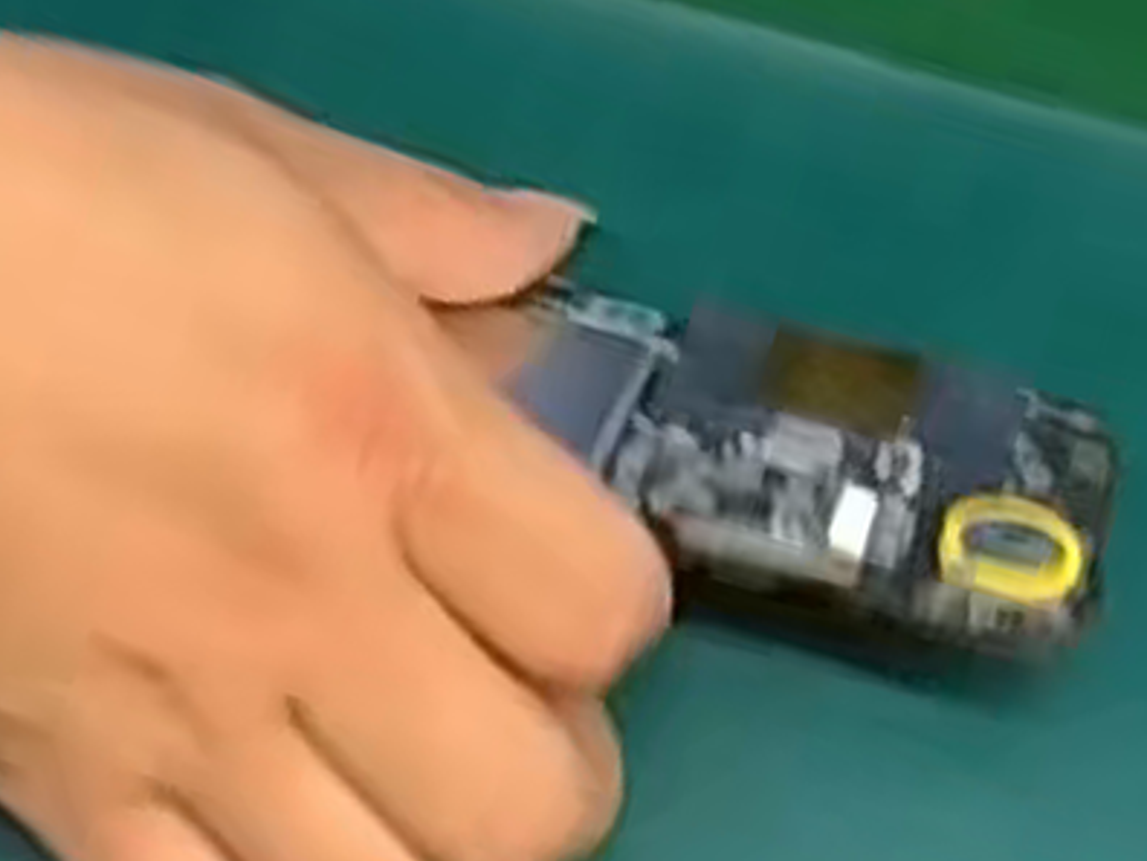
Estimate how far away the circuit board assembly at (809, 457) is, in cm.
34.6
